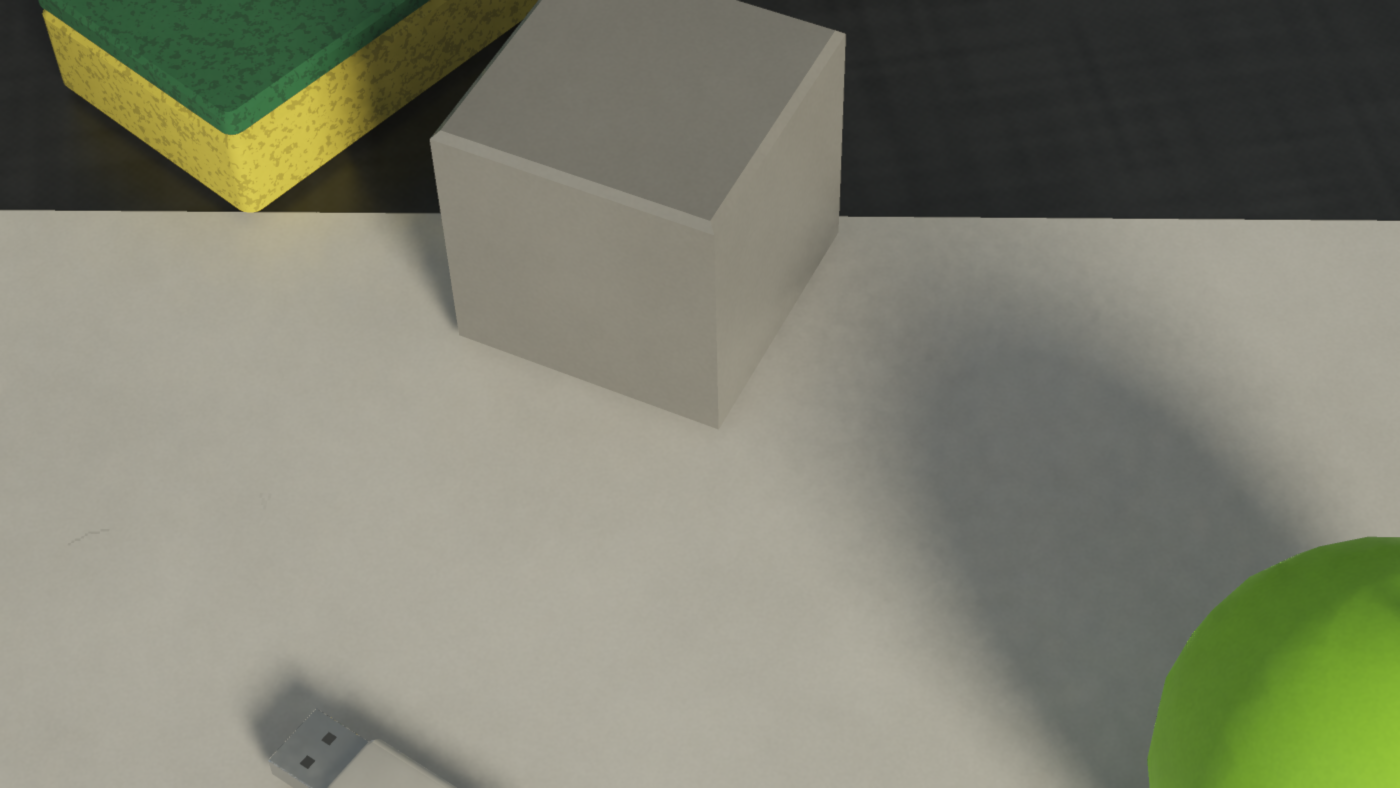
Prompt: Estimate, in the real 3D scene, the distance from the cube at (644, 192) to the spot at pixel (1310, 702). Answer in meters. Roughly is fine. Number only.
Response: 0.14

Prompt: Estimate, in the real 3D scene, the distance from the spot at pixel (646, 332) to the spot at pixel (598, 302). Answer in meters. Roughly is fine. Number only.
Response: 0.01

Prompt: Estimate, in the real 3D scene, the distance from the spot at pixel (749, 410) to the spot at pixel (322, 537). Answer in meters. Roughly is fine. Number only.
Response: 0.08

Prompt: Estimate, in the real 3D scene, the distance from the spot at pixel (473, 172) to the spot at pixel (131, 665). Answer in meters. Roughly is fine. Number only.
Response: 0.10

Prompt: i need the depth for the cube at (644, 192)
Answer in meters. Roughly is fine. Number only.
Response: 0.39

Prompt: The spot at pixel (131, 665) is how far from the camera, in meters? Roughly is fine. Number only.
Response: 0.40

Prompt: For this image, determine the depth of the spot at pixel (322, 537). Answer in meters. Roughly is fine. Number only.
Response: 0.42

